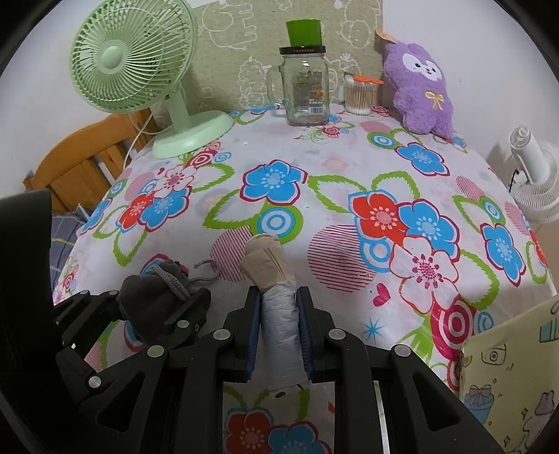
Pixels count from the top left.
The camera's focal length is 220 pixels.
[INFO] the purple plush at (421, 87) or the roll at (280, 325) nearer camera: The roll.
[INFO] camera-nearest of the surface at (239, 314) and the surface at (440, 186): The surface at (239, 314).
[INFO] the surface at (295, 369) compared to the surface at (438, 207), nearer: The surface at (295, 369).
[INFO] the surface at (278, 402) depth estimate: 10.8 centimeters.
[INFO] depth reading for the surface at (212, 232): 20.2 centimeters.
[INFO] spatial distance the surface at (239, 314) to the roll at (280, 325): 2.2 centimeters.
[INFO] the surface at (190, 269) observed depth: 17.8 centimeters.
